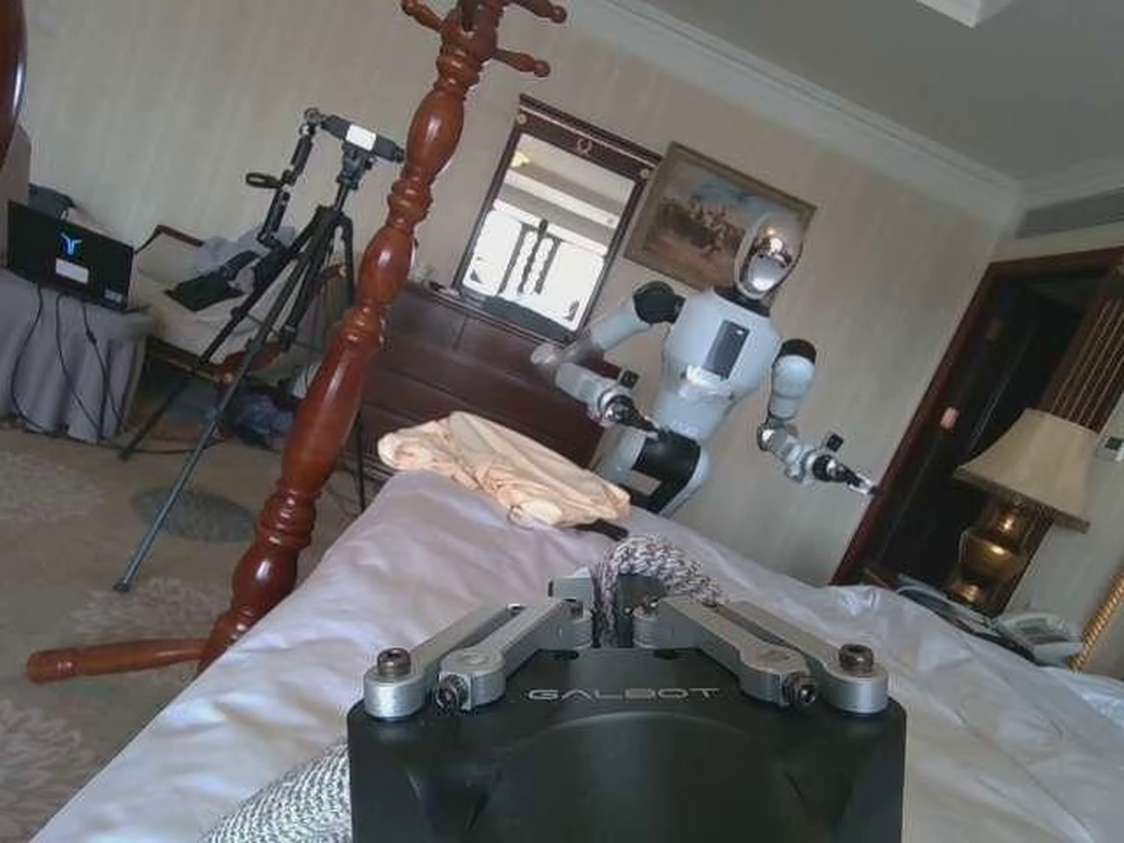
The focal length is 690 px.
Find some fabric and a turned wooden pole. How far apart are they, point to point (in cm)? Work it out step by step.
Fabric: pixel (536, 483), depth ≈ 130.8 cm
Turned wooden pole: pixel (267, 569), depth ≈ 122.2 cm
Difference across the image ≈ 49.5 cm
Depth difference = 130.8 - 122.2 = 8.6 cm
Distance = √(difference across the image² + depth difference²) = √(49.5² + 8.6²) = 50.2 cm
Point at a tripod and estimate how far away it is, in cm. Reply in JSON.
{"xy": [309, 253], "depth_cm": 193.9}
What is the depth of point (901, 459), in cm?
360.8
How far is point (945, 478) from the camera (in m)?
3.54
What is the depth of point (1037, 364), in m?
3.37
